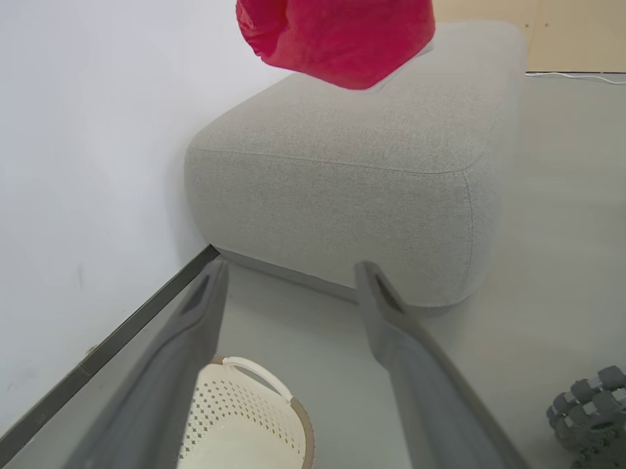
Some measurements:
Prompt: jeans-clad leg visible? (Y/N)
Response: N

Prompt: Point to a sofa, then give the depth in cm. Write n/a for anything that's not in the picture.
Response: (350, 162), 44 centimetres

